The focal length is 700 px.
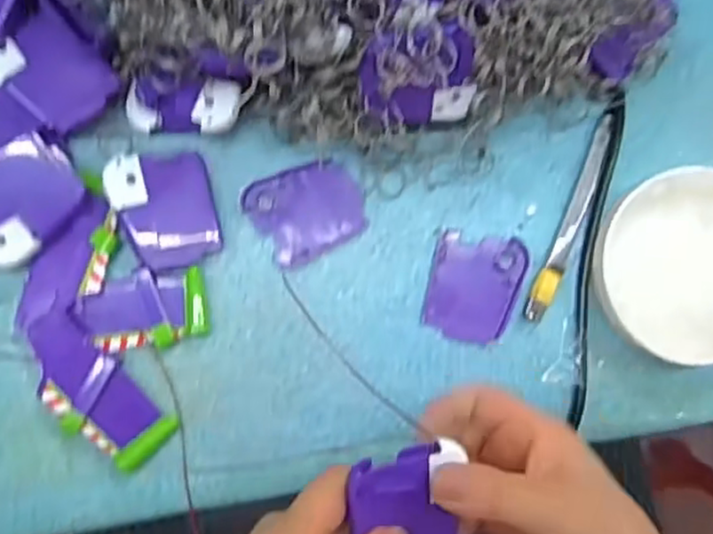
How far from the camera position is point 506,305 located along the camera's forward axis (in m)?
0.40

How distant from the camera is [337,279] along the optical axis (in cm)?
39.8

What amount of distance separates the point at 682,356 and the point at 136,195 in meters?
0.30

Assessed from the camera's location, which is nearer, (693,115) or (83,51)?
(83,51)

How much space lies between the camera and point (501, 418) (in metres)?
0.34

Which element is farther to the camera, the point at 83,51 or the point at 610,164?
the point at 610,164

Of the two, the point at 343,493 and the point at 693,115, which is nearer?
the point at 343,493

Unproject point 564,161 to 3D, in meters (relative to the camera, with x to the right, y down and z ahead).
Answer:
(0.123, -0.062, 0.410)

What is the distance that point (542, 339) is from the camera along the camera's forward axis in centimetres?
39.9

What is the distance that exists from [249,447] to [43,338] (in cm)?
12.2

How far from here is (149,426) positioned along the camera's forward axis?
381 mm

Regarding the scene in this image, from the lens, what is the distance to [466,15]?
0.34 m

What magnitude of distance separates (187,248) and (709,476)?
39.51 inches

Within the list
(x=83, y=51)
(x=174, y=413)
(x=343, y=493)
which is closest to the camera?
(x=343, y=493)

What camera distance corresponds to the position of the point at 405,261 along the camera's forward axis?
15.81 inches

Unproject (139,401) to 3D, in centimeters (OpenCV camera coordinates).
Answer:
(-11.6, 7.2, 38.2)

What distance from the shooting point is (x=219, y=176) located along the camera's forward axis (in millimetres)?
399

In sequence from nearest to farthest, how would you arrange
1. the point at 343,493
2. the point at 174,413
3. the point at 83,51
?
the point at 343,493
the point at 83,51
the point at 174,413

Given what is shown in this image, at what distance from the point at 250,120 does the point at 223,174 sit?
0.03 meters

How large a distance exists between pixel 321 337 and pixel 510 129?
0.17 m

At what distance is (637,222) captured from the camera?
38.4 cm

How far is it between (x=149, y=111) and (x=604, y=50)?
0.26 metres

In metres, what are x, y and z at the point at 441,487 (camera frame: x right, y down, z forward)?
(0.036, 0.092, 0.292)
